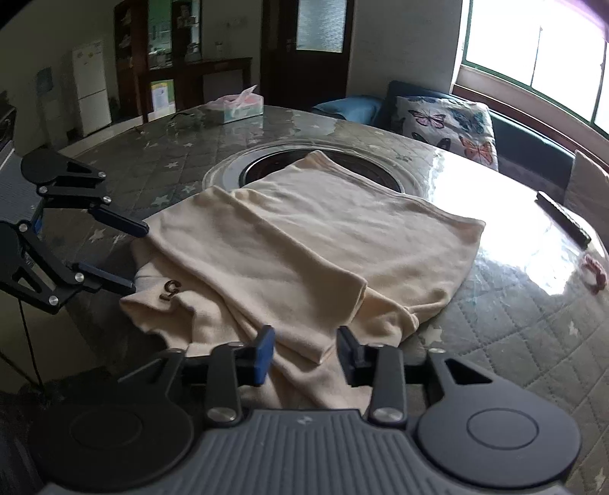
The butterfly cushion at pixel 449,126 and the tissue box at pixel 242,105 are 126.9 centimeters apart.
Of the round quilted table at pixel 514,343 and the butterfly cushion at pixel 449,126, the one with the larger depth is the butterfly cushion.
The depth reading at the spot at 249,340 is 18.8 centimeters.
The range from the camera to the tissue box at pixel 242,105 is 58.4 centimeters.
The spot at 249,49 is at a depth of 201.4 centimeters.
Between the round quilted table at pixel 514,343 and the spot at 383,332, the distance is 13.9 centimeters.
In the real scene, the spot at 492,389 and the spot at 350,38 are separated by 233.4 centimeters, point to point.
